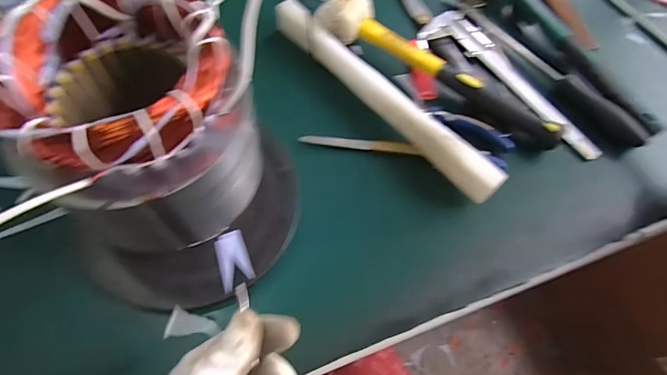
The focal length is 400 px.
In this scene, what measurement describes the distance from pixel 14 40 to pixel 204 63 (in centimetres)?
10.9

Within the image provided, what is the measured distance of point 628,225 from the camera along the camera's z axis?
0.405 meters

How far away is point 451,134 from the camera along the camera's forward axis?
372mm

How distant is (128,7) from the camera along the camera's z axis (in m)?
0.245

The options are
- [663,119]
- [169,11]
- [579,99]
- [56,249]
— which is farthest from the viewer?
[663,119]

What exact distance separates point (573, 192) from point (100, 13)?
441mm

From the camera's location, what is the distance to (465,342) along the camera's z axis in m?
1.092

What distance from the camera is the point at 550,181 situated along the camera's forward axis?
42.2 cm

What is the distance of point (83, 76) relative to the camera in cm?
26.2

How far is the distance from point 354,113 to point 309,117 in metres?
0.048

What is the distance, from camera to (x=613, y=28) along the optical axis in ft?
1.739

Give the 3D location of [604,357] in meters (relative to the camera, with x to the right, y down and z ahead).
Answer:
(0.697, 0.439, 1.064)

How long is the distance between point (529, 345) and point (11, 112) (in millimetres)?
1219

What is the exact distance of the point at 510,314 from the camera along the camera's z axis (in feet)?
3.612

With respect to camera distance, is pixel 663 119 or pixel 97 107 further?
pixel 663 119

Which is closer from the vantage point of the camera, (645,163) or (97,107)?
(97,107)

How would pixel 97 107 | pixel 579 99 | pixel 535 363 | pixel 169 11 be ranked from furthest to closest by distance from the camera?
1. pixel 535 363
2. pixel 579 99
3. pixel 97 107
4. pixel 169 11

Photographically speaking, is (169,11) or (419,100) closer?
(169,11)

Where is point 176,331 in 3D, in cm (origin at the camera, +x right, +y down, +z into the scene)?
(-7.2, 6.5, 17.8)

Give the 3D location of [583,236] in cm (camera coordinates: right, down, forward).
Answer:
(23.8, 4.6, 39.4)

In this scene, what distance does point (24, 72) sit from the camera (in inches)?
8.70

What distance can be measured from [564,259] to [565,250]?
12mm

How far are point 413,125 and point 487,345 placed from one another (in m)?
0.889
